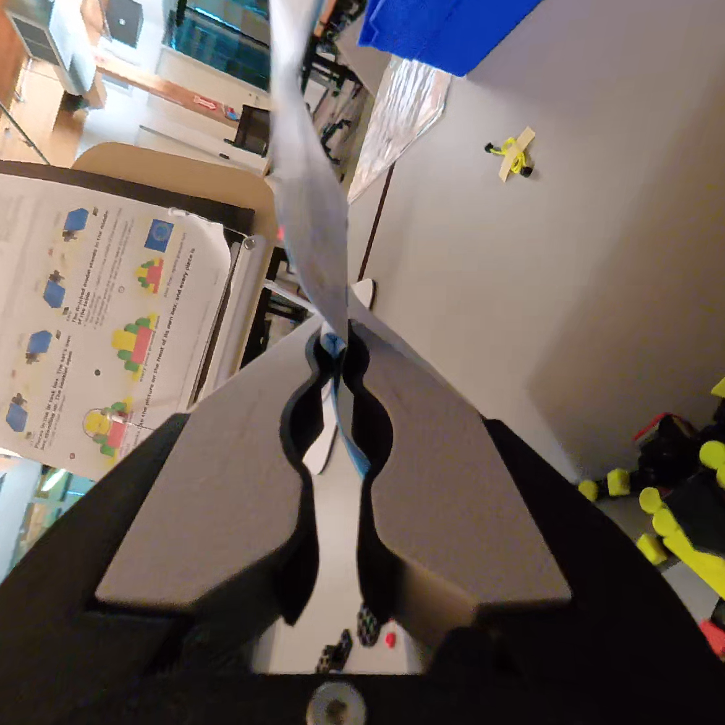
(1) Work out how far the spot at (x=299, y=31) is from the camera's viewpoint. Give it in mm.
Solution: It's about 90 mm away.
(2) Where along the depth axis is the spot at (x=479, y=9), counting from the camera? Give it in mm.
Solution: 390 mm from the camera.
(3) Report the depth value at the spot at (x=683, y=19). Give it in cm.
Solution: I'd say 23.9 cm.
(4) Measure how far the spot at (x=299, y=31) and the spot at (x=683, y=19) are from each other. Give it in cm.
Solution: About 23.8 cm.
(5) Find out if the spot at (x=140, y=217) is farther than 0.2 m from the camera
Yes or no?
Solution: yes
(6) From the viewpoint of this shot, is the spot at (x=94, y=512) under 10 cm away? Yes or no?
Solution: yes
